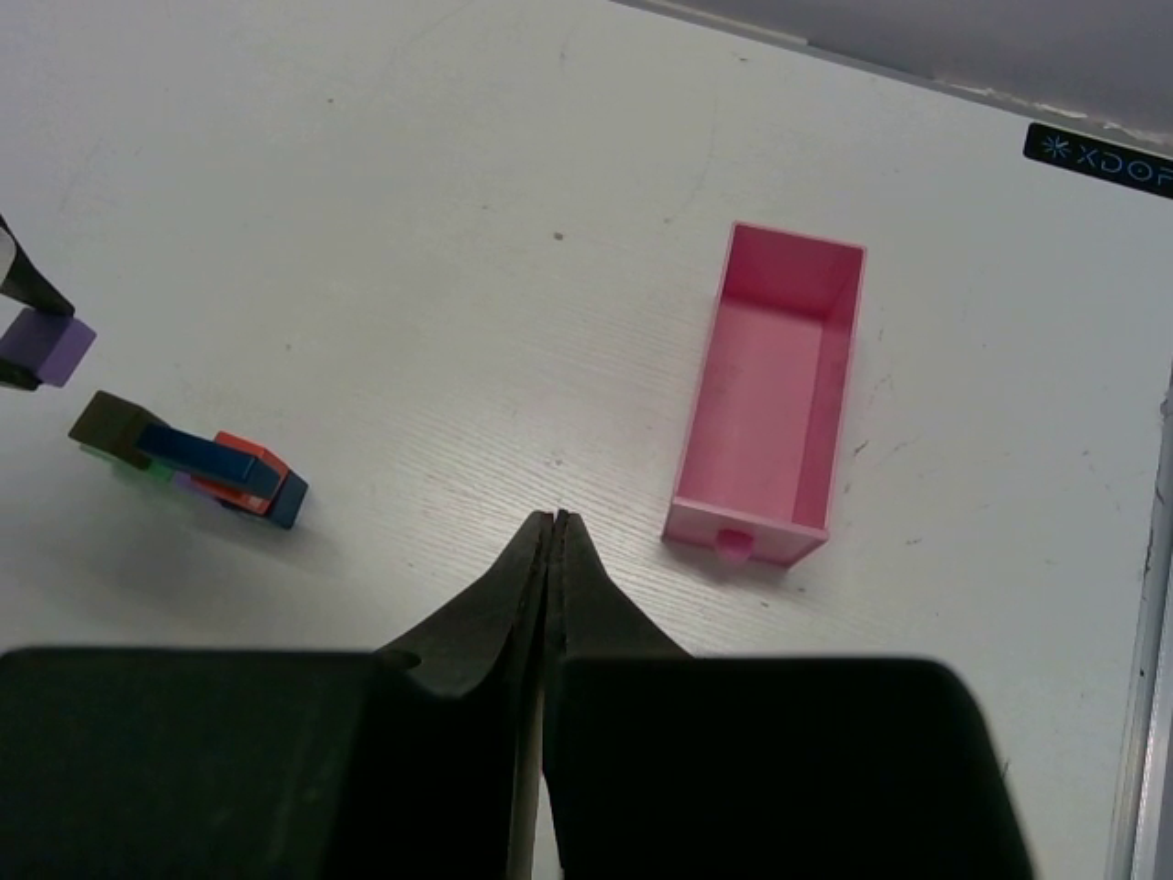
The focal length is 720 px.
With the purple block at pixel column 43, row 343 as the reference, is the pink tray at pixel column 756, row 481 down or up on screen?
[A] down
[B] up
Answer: A
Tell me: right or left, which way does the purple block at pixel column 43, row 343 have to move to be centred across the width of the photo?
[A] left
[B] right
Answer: B
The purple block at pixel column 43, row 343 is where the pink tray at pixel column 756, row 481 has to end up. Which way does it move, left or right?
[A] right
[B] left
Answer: B
